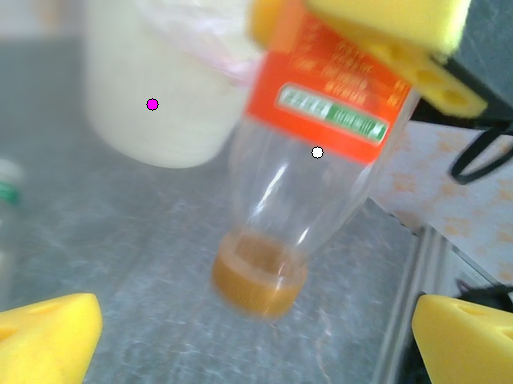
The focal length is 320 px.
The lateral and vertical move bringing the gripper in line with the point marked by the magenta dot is 12.1 cm to the left and 0.6 cm up.
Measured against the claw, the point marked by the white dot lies right.
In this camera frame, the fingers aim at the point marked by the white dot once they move up.
